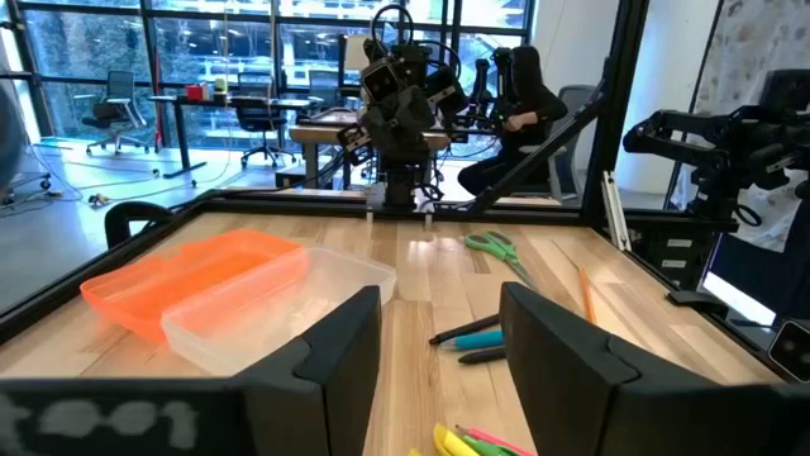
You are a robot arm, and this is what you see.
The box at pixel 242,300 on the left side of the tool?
Yes
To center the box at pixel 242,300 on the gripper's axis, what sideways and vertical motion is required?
19.1 cm left, then 16.5 cm down
